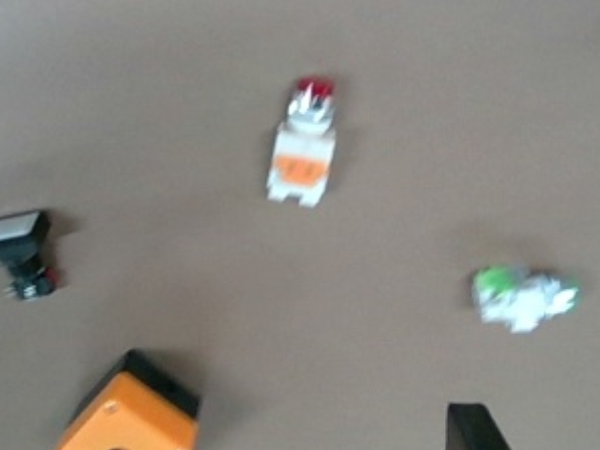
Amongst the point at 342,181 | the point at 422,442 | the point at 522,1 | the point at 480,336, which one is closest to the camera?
the point at 522,1

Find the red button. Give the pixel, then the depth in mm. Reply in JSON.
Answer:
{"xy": [306, 145], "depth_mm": 498}

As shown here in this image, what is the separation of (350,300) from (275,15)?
214 mm

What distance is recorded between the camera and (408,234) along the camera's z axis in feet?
1.820

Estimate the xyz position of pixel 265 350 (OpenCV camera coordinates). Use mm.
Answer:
(-26, 93, 598)

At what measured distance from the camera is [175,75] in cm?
51.0

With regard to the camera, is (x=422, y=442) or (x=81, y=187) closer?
(x=81, y=187)

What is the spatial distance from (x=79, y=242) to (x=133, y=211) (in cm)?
4.8

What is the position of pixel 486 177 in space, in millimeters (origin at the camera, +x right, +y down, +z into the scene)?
(127, -33, 536)

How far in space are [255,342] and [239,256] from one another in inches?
2.84

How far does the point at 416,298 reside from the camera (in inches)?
22.69

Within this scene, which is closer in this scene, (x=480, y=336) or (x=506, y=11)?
(x=506, y=11)

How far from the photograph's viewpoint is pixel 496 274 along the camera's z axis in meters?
0.555

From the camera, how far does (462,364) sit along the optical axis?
0.599m

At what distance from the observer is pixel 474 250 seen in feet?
1.833

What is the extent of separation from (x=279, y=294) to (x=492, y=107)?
0.660 feet

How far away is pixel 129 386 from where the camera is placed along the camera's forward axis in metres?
0.565

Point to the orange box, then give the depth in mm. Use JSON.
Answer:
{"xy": [121, 438], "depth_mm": 555}

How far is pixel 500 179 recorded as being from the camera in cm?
53.6
